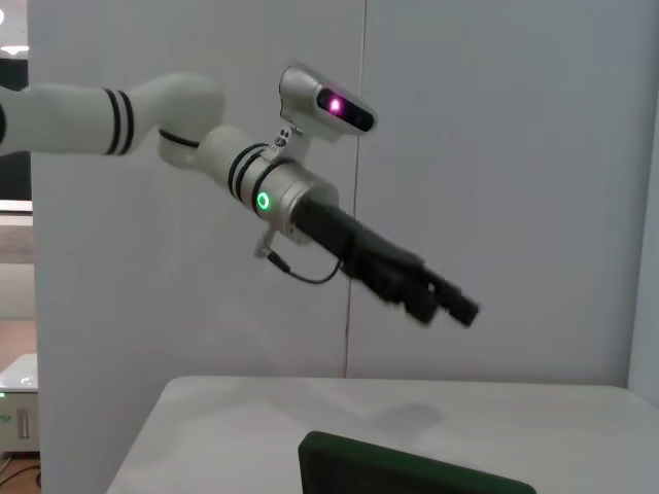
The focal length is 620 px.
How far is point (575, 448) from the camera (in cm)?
65.2
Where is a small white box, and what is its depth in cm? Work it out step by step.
Pixel: (19, 381)
Edges: (19, 357), (19, 451)
Size in the image = 451 - 357 = 94 px
Real size: about 36.3 cm
Distance from the camera = focal length * real size / size in the image = 620 * 36.3 / 94 = 239.4 cm
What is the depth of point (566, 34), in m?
0.768
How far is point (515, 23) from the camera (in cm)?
76.0
